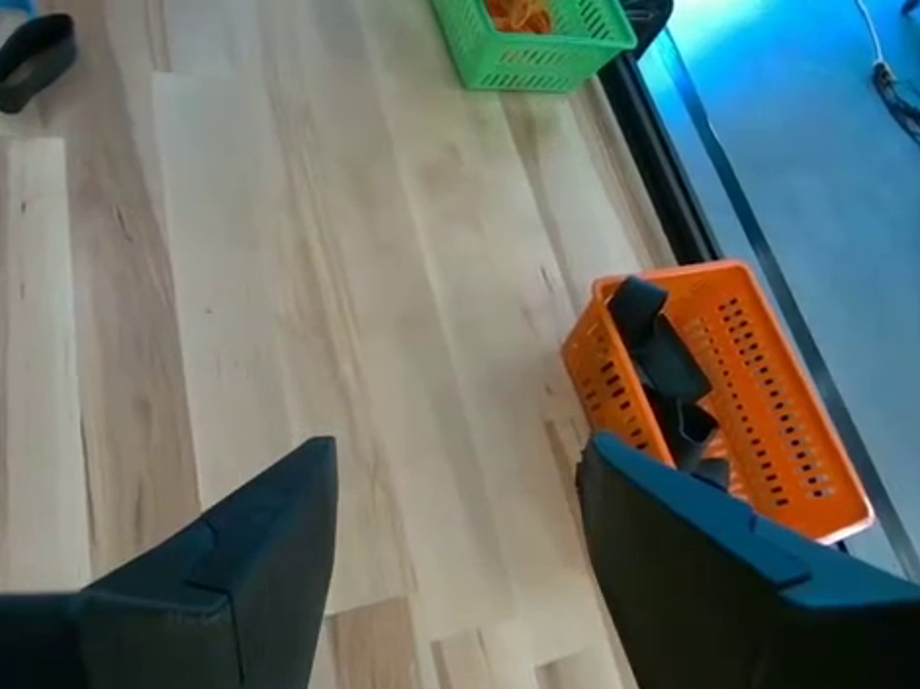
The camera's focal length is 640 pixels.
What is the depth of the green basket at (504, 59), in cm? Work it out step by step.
Physical span ≈ 11.7 cm
Edges: (451, 45), (633, 45)
Span in pixels = 633 − 451 = 182 px
Depth = focal length × physical span / span in pixels = 640 × 11.7 / 182 = 41.1 cm
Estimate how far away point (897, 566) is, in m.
1.54
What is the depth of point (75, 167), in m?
0.31
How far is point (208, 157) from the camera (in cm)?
33.8
